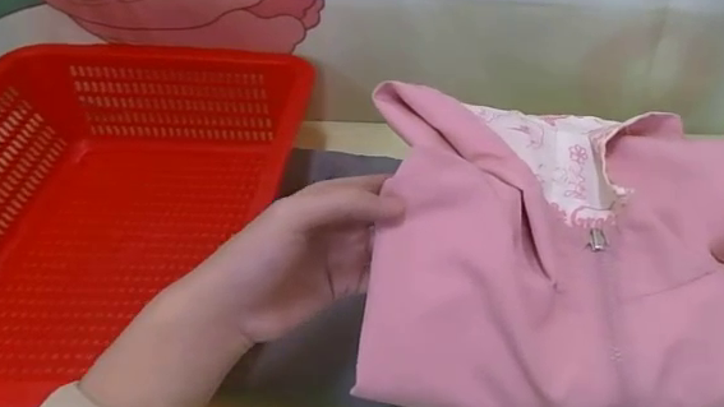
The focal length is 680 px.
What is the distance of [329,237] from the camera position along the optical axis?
1.379ft

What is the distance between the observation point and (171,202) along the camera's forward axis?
63.5cm

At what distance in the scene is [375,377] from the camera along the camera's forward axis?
369 millimetres

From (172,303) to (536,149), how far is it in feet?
0.760

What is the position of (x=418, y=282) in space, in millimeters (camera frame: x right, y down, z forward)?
(30, 46, 369)

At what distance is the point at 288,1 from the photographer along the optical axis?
58.6cm

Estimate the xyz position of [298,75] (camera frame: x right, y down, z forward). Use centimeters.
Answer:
(-5.2, -12.0, 59.2)

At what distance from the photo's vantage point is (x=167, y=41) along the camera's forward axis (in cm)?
64.2

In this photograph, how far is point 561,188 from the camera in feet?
1.416

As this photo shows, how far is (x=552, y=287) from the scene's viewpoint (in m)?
0.377

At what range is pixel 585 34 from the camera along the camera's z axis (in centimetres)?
57.5

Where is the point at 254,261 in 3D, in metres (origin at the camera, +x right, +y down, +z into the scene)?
(-0.050, 0.031, 0.370)

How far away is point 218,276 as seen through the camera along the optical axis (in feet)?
1.229
